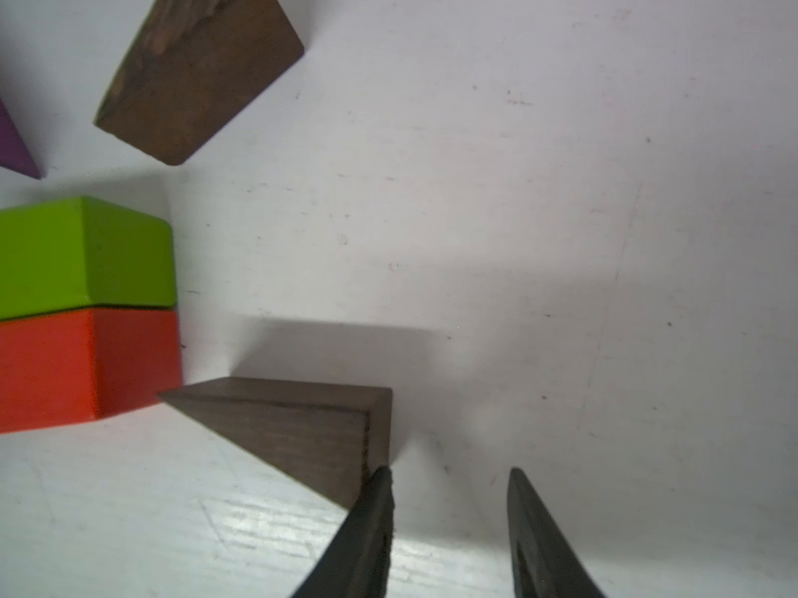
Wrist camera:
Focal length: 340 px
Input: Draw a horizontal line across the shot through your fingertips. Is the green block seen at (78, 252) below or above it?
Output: above
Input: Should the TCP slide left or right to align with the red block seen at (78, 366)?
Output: left
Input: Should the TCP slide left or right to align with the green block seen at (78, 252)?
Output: left
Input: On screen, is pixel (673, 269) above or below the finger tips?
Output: above
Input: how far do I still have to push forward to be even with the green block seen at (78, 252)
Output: 1.0 in
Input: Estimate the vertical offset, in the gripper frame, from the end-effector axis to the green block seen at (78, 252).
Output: 2.2 in up
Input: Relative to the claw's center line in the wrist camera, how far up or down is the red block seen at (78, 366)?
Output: 1.2 in up
